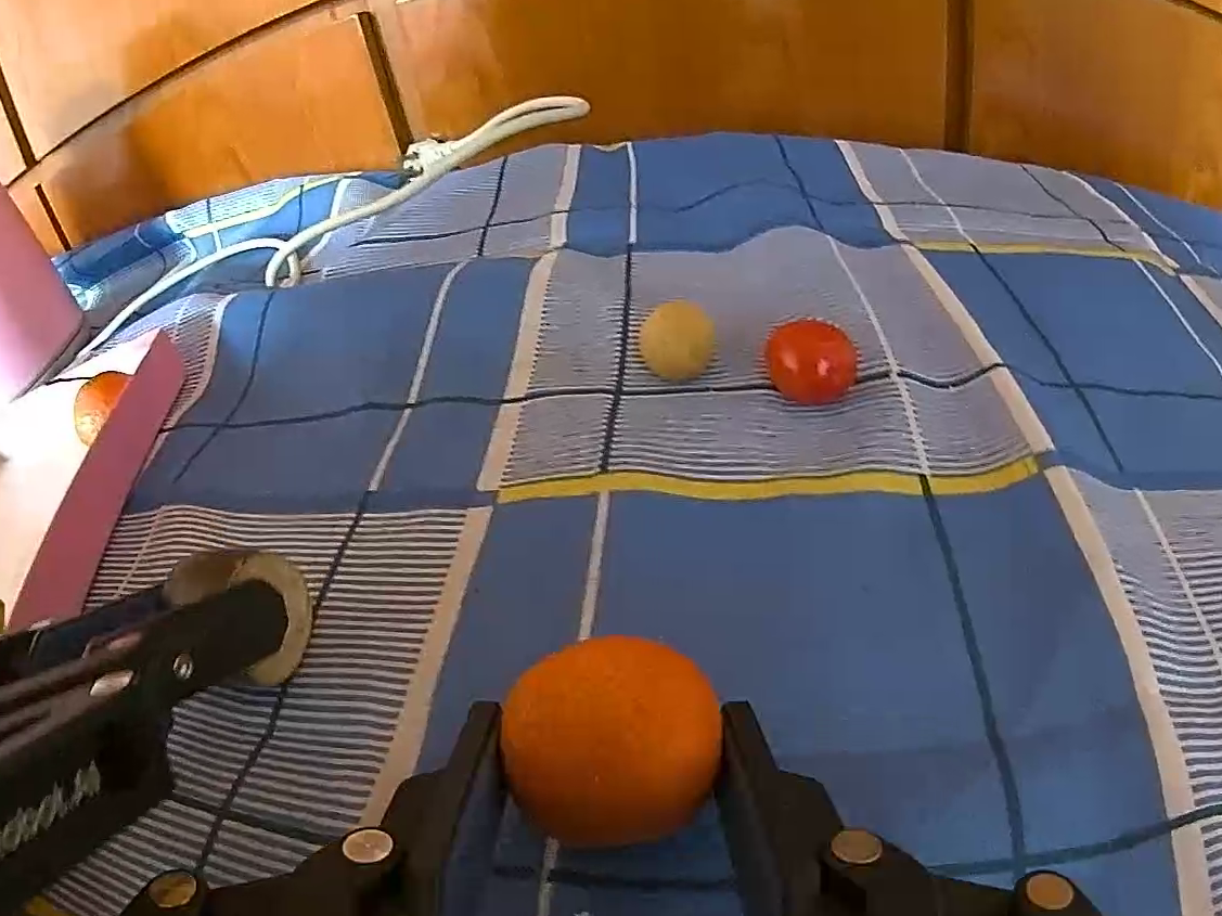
### Is the blue checked cloth seen at x=1120, y=579 closer to the image's left edge than to its right edge?
no

### Turn the image a quarter turn anticlockwise: which of the yellowish fruit seen at x=674, y=344 or the orange seen at x=614, y=721 is then nearer the right-hand edge?
the orange

### Suppose the photo fades out column by column, beginning on the right. Is the tomato seen at x=813, y=359 gone before the middle of the picture?
yes

